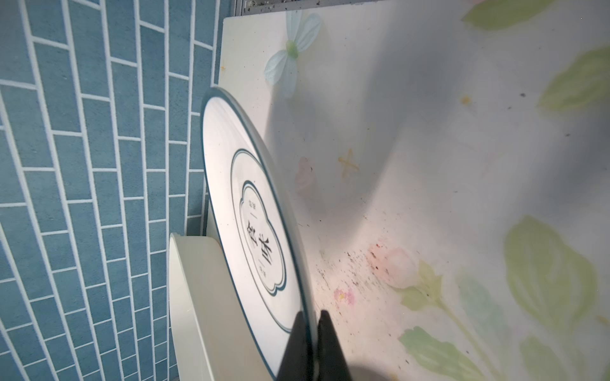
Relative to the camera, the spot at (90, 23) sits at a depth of 33.1 centimeters.
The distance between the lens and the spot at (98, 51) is 34.7 centimeters.
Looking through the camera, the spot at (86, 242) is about 45.8 centimeters away.
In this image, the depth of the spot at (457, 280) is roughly 13.8 centimeters.
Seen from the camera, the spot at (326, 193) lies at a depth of 22.4 centimeters.
